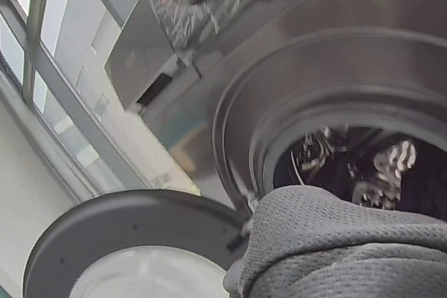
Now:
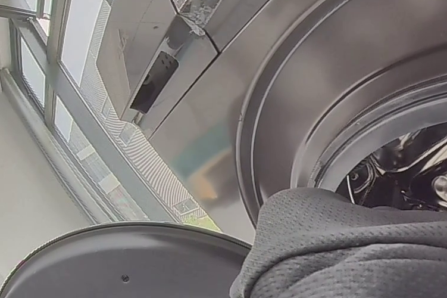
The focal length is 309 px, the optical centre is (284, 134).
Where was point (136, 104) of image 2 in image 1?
[141, 101]
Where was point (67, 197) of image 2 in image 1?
[45, 170]
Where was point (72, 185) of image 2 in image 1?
[51, 159]
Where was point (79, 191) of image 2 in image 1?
[57, 164]
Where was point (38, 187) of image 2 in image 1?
[17, 162]
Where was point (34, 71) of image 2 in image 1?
[13, 48]
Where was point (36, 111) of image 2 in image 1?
[13, 87]
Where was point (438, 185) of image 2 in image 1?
[379, 161]
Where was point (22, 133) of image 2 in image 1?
[0, 109]
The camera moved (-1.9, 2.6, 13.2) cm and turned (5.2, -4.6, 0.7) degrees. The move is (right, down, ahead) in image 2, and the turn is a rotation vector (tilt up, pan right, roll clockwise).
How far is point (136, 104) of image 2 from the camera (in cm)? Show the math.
Same point in image 1: (141, 101)
Lens distortion: too large to triangulate
Depth ≈ 31.6 cm
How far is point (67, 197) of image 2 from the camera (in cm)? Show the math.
Same point in image 1: (45, 170)
Lens distortion: too large to triangulate
Depth ≈ 311.5 cm
